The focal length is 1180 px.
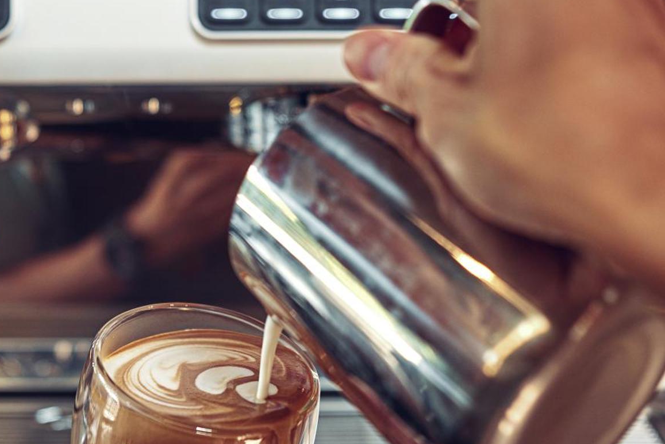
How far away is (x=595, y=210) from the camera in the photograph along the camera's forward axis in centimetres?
38

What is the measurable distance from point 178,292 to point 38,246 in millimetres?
131

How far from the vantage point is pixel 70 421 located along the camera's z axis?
0.95 meters

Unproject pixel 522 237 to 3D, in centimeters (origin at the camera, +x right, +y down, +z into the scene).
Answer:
(7, 1, 44)

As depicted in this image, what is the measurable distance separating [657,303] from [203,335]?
0.91 ft

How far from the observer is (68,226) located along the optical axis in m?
1.02

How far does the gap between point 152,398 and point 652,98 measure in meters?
0.30

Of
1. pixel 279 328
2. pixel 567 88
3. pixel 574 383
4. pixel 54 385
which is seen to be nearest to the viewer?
pixel 567 88

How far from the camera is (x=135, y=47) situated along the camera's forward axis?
78cm

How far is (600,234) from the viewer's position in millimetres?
388

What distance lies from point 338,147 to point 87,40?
326 millimetres

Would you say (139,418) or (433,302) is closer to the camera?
(433,302)

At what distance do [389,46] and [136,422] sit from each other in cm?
22

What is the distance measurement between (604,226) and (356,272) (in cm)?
13

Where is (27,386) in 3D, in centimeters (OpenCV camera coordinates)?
(-26, 14, 99)

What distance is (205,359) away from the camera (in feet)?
2.02

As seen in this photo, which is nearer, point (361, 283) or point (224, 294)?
point (361, 283)

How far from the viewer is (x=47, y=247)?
1.03m

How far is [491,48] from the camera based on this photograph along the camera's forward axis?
40 centimetres

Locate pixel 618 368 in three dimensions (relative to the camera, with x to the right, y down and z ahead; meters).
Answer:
(0.11, 0.06, 0.46)

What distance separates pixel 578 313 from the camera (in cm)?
43

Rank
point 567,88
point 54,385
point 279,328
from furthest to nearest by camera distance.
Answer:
point 54,385 → point 279,328 → point 567,88

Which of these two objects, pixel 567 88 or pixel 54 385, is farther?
pixel 54 385
